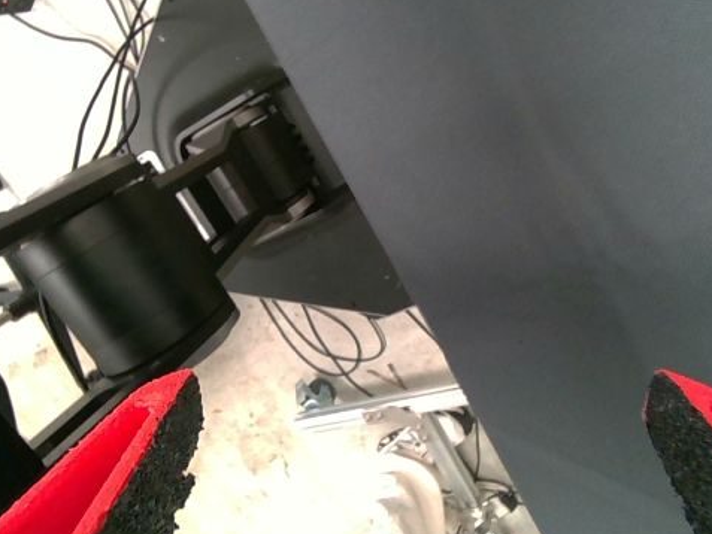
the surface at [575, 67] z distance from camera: 0.155 meters
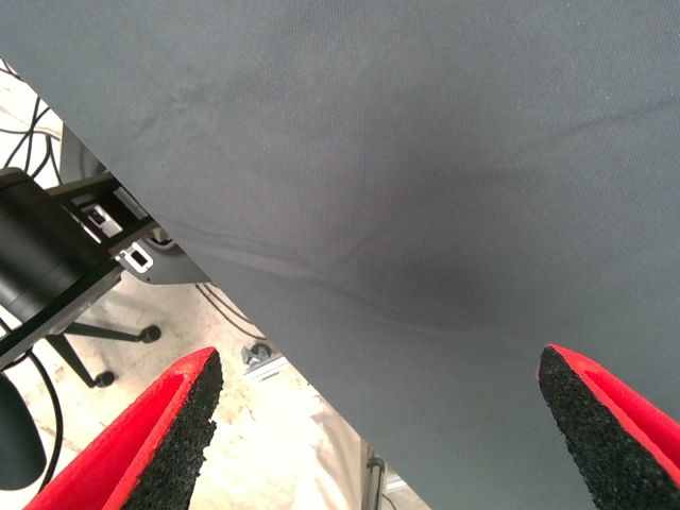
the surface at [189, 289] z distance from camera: 1.419 meters
